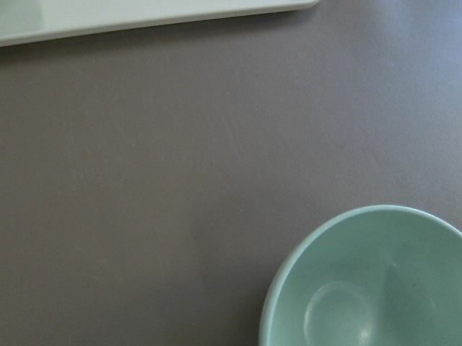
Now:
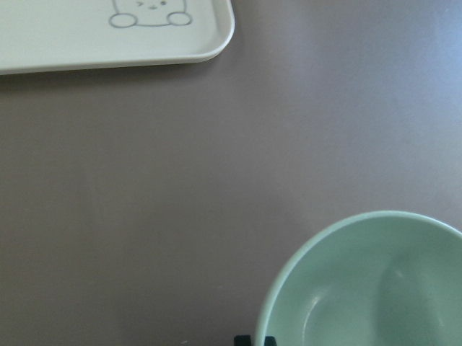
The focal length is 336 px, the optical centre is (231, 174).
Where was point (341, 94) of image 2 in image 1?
[436, 32]
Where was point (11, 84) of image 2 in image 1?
[140, 36]
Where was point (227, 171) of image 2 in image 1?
[341, 107]
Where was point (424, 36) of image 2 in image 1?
out of view
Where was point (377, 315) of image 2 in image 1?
out of view
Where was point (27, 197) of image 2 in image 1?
[169, 136]
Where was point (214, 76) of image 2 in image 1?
[317, 20]
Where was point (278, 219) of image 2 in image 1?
[393, 151]
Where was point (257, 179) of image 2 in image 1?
[369, 114]
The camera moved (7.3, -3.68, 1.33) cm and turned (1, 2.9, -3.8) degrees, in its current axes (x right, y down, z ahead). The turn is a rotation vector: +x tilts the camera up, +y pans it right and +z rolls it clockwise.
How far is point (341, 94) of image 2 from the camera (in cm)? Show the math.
Same point in image 1: (436, 32)
Lens distortion: small
Without the rotation = (436, 32) rotated by (-1, -2.9, 3.8) degrees = (420, 56)
Shift in x = 420 - 341 = 79 px
Pixels from centre = 420 - 231 = 189 px
Depth = (focal length * move right - pixels from centre * move ahead) / shift = (336 * 7.3 - 189 * 1.33) / 79 = (2452.8 - 251.37) / 79 = 2201.43 / 79 = 27.9 cm
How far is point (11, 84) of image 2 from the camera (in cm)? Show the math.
Same point in image 1: (140, 36)
Lens distortion: small
Without the rotation = (140, 36) rotated by (-1, -2.9, 3.8) degrees = (132, 35)
Shift in x = 132 - 11 = 121 px
Pixels from centre = 132 - 231 = -99 px
Depth = (focal length * move right - pixels from centre * move ahead) / shift = (336 * 7.3 - (-99) * 1.33) / 121 = (2452.8 - (-131.67)) / 121 = 2584.47 / 121 = 21.4 cm
